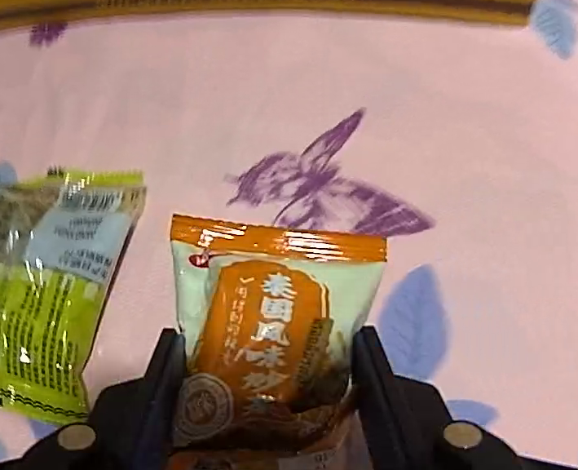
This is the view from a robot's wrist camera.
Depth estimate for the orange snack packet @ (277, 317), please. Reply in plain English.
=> The camera is separated from the orange snack packet @ (277, 317) by 4.3 inches.
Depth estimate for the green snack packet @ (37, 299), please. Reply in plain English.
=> The camera is separated from the green snack packet @ (37, 299) by 6.5 inches.
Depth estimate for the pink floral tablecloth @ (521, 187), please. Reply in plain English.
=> The camera is separated from the pink floral tablecloth @ (521, 187) by 7.4 inches.
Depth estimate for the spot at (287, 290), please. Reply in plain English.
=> The camera is separated from the spot at (287, 290) by 4.5 inches.
